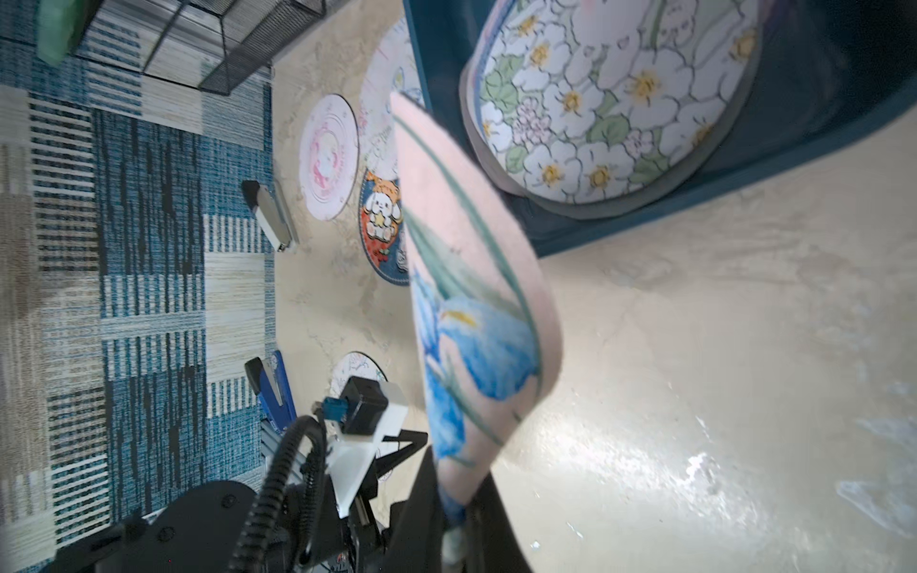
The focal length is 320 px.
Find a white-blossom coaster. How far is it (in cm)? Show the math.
Pixel: (610, 99)
Endpoints: (462, 109), (740, 109)
Size in the image = 740 − 462 = 278 px
Actual size ≈ 20.3 cm
Depth = focal length × actual size / size in the image = 320 × 20.3 / 278 = 23.4 cm
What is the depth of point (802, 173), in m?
0.189
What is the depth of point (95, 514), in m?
0.562
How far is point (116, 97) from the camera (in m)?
0.540
